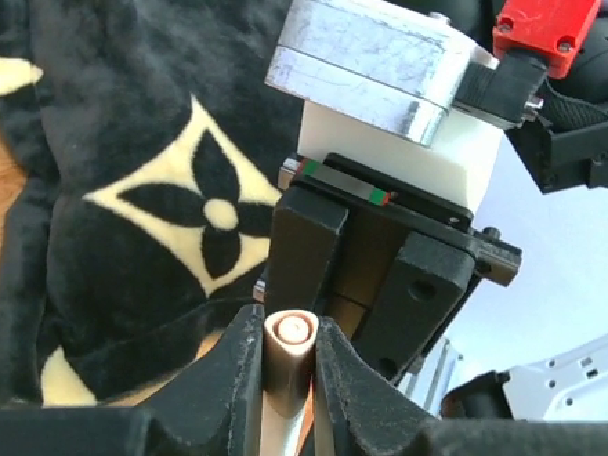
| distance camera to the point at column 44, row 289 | 343 mm. |
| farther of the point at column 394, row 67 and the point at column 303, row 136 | The point at column 303, row 136. |
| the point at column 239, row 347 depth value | 111 mm. |
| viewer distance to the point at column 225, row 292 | 404 mm. |
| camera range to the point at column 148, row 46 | 374 mm. |
